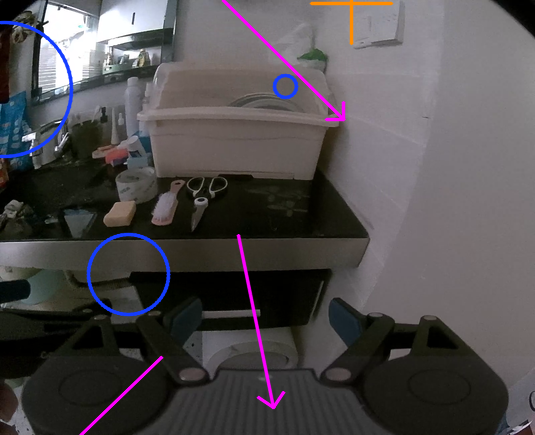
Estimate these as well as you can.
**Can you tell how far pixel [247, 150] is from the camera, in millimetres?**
498 millimeters.

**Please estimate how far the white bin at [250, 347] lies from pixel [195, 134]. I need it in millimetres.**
572 millimeters.

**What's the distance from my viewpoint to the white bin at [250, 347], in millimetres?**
664 millimeters.

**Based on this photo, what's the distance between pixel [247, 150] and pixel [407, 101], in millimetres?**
334 millimeters.

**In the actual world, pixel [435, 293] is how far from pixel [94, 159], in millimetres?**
903 millimeters.

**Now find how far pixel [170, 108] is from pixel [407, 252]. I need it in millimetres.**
489 millimeters.

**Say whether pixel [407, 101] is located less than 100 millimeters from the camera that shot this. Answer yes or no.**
No.

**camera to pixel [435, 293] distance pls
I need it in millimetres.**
258 millimeters.

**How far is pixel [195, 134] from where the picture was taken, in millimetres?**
453 millimeters.

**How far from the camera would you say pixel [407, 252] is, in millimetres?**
315 millimeters.

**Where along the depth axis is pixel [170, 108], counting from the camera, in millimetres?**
410 millimeters.

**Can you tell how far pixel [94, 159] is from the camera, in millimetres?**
612 millimeters.

